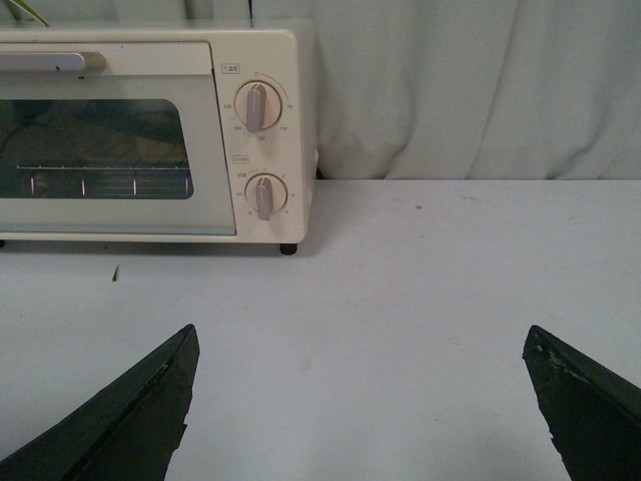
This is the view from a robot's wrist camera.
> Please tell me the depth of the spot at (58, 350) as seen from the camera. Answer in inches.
Maybe 12 in.
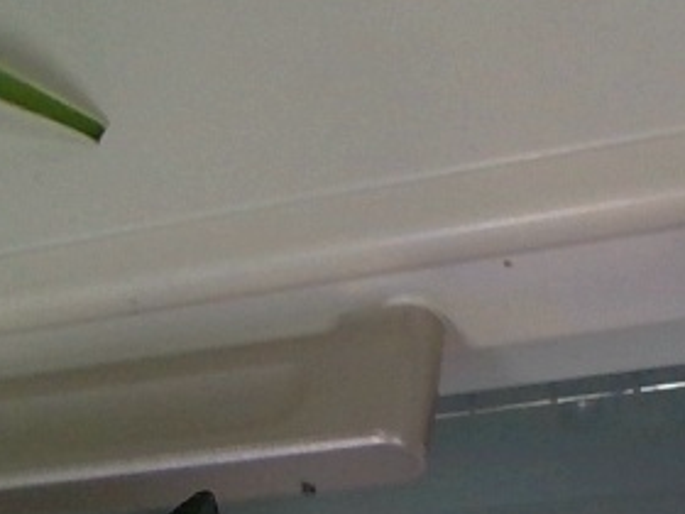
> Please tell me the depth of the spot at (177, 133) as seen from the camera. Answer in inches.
Maybe 7 in.
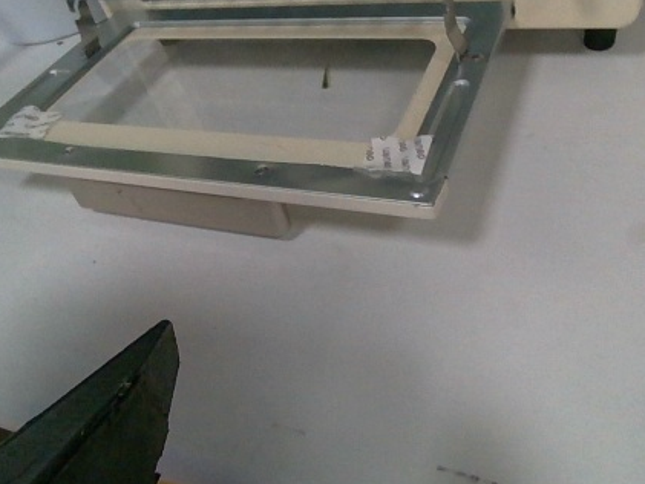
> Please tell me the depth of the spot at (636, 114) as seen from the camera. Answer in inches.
Maybe 12 in.
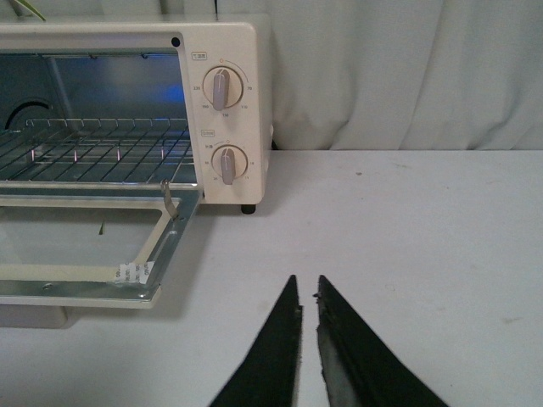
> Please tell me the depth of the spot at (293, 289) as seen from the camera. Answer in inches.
Maybe 3 in.
